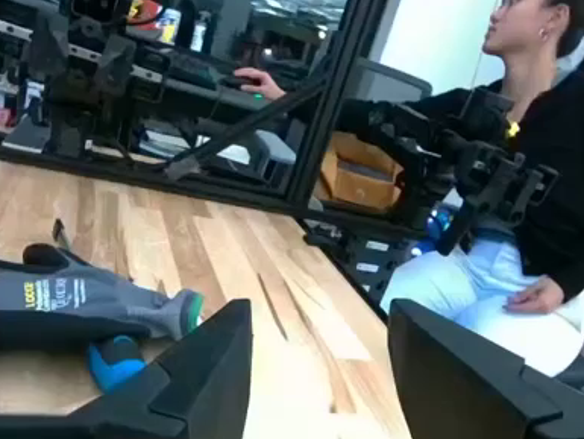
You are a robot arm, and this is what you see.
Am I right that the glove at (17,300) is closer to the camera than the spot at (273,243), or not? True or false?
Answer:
true
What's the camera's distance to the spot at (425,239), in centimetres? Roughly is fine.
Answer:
roughly 94 centimetres
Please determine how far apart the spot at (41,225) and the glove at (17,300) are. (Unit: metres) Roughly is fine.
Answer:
roughly 0.21 metres
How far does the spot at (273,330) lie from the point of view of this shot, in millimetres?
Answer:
roughly 469 millimetres
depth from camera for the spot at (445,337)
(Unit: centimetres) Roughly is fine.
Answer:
roughly 8 centimetres
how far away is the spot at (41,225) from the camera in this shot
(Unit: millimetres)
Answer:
roughly 509 millimetres
